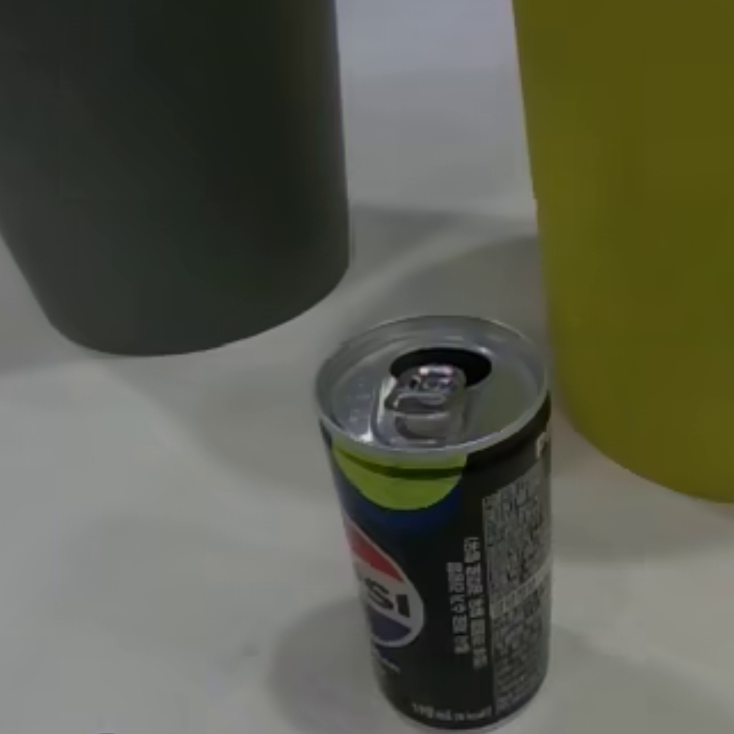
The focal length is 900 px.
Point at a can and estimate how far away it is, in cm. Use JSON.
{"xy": [440, 463], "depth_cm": 18.3}
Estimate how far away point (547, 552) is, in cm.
22.7
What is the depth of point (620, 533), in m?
0.304
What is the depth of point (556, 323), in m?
0.324
